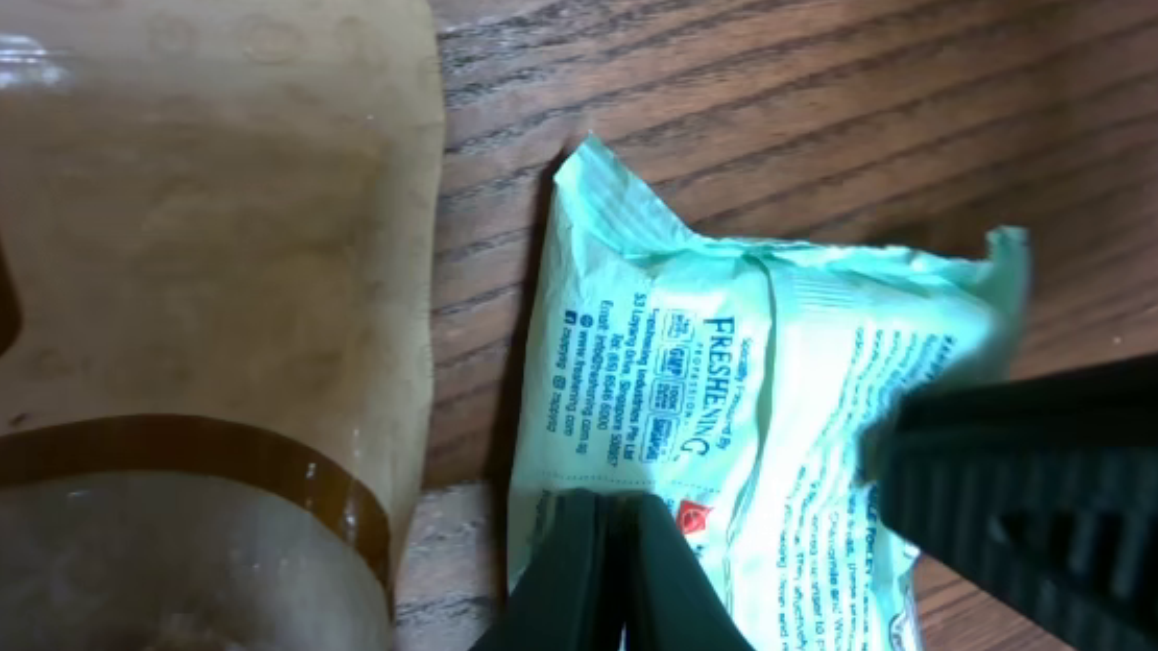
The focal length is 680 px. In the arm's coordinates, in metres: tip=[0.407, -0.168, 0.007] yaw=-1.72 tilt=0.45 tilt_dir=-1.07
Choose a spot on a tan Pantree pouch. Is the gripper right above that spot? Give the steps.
Tan Pantree pouch: pixel (195, 107)
Where the gripper would land: (569, 478)
Gap right in the image ~ -0.046 m
Gap up in the image ~ 0.055 m
Image right, in the arm's axes = (cos(yaw), sin(yaw)) = (cos(-1.72), sin(-1.72)) = (-0.149, -0.989)
Image up, in the arm's axes = (-sin(yaw), cos(yaw)) = (0.989, -0.149)
Move = gap right * image right + gap up * image up = -0.046 * (-0.149, -0.989) + 0.055 * (0.989, -0.149) = (0.061, 0.037) m
Goal = tip + move = (0.407, -0.168) + (0.061, 0.037) = (0.468, -0.131) m
Length of the move = sqrt(0.061**2 + 0.037**2) = 0.071 m
Lined up (within 0.02 m)? 0.071 >= 0.02, so no
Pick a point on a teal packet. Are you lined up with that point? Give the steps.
Teal packet: pixel (727, 351)
Where the gripper would land: (569, 478)
Gap right in the image ~ 0.018 m
Gap up in the image ~ 0.024 m
Image right, in the arm's axes = (cos(yaw), sin(yaw)) = (cos(-1.72), sin(-1.72)) = (-0.149, -0.989)
Image up, in the arm's axes = (-sin(yaw), cos(yaw)) = (0.989, -0.149)
Move = gap right * image right + gap up * image up = 0.018 * (-0.149, -0.989) + 0.024 * (0.989, -0.149) = (0.021, -0.021) m
Goal = tip + move = (0.407, -0.168) + (0.021, -0.021) = (0.428, -0.189) m
Length of the move = sqrt(0.021**2 + (-0.021)**2) = 0.030 m
Lined up (within 0.02 m)? 0.030 >= 0.02, so no
